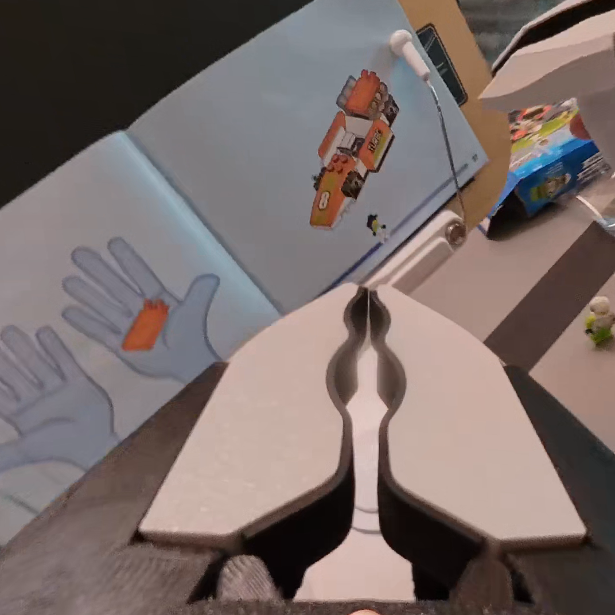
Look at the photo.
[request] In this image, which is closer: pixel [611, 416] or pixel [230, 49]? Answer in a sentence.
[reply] Pixel [230, 49] is closest.
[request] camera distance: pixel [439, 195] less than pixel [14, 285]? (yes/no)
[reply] no
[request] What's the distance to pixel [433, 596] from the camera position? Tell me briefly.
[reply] Close to 262 millimetres.
